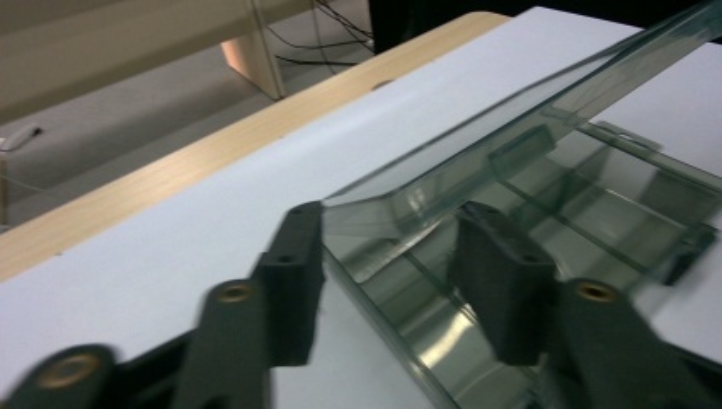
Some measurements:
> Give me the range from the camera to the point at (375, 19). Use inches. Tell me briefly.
Along the camera's viewing axis, the point at (375, 19) is 54.5in out.
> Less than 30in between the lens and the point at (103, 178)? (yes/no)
No.
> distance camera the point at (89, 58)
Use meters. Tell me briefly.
The camera is separated from the point at (89, 58) by 1.258m.
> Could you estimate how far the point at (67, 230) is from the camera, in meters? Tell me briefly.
The point at (67, 230) sits 0.333m from the camera.
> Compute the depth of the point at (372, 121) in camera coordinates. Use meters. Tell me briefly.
Seen from the camera, the point at (372, 121) lies at a depth of 0.355m.
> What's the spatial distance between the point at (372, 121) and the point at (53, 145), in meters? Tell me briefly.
The distance from the point at (372, 121) to the point at (53, 145) is 1.983m.
